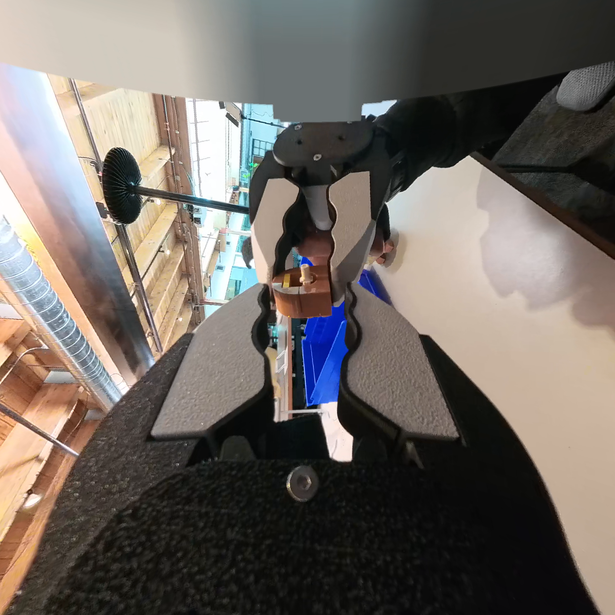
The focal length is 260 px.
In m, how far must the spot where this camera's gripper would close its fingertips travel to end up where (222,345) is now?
0.067

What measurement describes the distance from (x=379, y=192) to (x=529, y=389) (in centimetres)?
22.3

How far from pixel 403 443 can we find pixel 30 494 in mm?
4803

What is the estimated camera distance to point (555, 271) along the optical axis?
0.220 meters

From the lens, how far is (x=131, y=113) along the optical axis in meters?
4.180

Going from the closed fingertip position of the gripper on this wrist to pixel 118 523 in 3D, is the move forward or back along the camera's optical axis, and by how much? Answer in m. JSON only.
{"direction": "back", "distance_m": 0.099}

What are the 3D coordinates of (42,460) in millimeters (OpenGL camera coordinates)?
(-2780, -1604, -2706)

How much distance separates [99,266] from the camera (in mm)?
2391

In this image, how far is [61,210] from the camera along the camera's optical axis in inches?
77.96

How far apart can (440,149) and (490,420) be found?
25.5cm

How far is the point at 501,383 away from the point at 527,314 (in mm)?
72

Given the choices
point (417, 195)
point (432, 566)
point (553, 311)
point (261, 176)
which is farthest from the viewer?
point (417, 195)

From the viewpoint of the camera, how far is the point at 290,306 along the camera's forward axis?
0.133 metres

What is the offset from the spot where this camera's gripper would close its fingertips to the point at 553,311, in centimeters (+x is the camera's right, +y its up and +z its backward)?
(20.9, -1.4, -7.5)

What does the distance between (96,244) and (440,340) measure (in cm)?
279.6

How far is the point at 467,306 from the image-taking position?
308 mm

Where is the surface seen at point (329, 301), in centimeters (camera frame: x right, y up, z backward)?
(1.1, 0.3, -13.2)

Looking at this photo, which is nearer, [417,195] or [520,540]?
[520,540]

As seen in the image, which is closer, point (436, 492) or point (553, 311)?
point (436, 492)

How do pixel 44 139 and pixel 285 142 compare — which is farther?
pixel 44 139

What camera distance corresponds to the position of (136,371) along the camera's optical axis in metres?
3.904

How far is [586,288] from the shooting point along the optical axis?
19.8 cm

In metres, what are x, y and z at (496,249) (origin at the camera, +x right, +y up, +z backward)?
(0.204, 0.063, -0.280)

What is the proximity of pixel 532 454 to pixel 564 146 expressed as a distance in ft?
4.237

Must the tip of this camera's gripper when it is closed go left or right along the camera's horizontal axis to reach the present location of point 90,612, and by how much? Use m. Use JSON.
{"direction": "left", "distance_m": 0.029}

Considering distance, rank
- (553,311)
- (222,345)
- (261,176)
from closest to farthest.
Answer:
1. (222,345)
2. (261,176)
3. (553,311)

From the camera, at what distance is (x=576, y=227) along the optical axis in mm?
212
